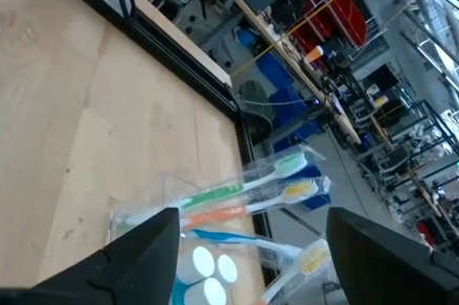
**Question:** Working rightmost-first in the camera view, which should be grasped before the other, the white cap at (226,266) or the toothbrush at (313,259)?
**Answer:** the toothbrush

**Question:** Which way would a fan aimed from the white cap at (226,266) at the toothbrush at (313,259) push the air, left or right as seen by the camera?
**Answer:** right

